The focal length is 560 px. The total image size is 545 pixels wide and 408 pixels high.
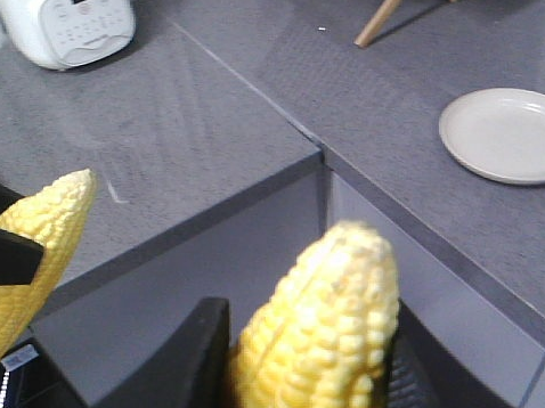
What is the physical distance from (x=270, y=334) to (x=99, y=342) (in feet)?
2.536

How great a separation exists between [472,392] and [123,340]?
823mm

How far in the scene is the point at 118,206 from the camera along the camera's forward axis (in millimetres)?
773

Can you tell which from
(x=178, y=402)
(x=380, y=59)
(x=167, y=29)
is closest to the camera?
(x=178, y=402)

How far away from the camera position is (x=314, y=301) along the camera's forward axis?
10.5 centimetres

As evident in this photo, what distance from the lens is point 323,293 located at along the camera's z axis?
105 mm

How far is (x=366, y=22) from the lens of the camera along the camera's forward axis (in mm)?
1048

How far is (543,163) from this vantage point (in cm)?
73.5

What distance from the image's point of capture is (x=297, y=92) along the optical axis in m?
0.917

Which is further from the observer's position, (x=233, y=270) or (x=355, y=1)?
(x=355, y=1)

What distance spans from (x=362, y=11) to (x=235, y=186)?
0.509m

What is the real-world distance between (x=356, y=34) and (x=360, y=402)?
0.990m

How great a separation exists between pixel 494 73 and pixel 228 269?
52.9cm

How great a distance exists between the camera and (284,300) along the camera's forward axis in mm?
110

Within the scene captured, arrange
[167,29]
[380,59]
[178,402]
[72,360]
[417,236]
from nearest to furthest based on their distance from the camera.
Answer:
[178,402], [417,236], [72,360], [380,59], [167,29]

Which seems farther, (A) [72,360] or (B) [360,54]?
(B) [360,54]

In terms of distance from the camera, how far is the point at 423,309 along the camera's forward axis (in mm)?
821

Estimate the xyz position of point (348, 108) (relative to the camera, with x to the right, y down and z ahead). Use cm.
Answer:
(11.8, -14.8, 87.2)

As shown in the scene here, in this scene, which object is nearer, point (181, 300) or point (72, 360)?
point (72, 360)

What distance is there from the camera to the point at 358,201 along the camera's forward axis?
2.725ft

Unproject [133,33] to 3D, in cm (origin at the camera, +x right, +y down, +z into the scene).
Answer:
(-26.5, -32.8, 110.5)

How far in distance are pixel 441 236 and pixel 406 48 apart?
427 millimetres

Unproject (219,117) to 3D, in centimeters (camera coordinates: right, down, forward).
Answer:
(-8.3, -13.5, 89.1)
